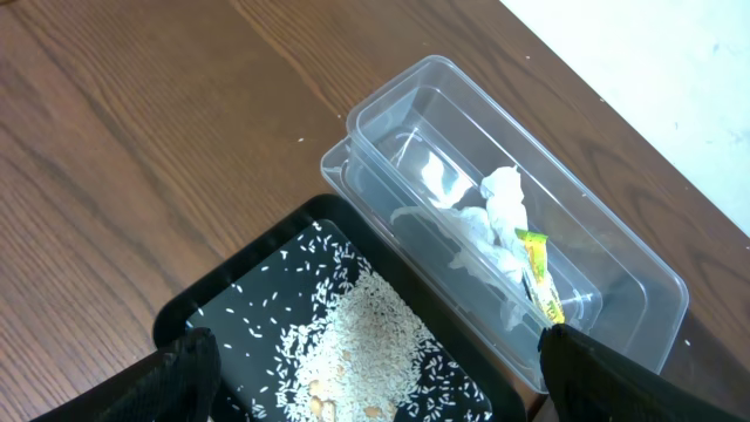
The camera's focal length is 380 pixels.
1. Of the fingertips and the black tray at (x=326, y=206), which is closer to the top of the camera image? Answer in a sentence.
The black tray at (x=326, y=206) is closer to the top edge than the fingertips.
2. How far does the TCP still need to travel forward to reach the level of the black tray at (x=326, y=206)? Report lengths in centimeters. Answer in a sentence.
Looking down the gripper's axis, the fingertips are behind the black tray by 27.1 centimeters.
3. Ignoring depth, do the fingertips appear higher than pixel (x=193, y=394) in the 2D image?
Yes.
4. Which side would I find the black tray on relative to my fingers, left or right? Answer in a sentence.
To grasp the black tray, the jaws have to slide left.
